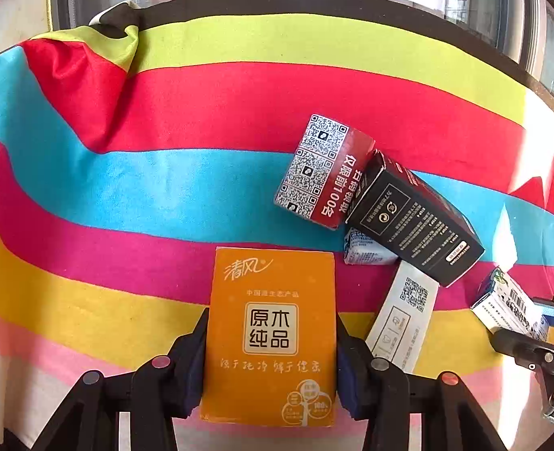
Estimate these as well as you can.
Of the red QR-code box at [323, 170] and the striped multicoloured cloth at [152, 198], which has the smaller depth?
It looks like the red QR-code box is nearer.

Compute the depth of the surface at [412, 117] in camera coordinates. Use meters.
I'd say 0.134 m.

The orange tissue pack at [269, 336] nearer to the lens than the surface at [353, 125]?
Yep.

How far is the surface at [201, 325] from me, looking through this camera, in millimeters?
It's 93 mm away.

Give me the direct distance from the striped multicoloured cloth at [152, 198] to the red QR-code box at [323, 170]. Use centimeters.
It's about 11.2 cm.

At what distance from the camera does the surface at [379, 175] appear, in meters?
The camera is 0.113 m from the surface at [379, 175].

